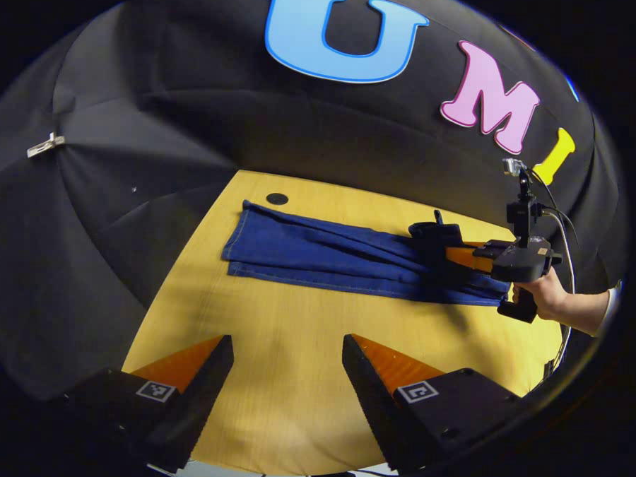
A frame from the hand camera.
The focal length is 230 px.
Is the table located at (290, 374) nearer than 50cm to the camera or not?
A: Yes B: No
A
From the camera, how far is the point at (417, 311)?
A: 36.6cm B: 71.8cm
A
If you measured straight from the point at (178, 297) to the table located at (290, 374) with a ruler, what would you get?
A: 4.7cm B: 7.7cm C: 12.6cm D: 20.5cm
D
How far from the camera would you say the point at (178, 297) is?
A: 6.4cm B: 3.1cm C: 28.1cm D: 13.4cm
C
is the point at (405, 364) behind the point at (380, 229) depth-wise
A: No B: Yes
A
